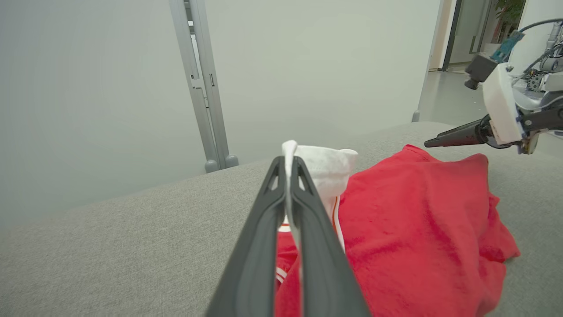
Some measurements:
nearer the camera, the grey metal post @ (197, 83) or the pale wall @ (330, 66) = The grey metal post.
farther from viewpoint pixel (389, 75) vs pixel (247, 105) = Pixel (389, 75).
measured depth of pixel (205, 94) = 612 mm.
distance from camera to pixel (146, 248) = 235 mm.
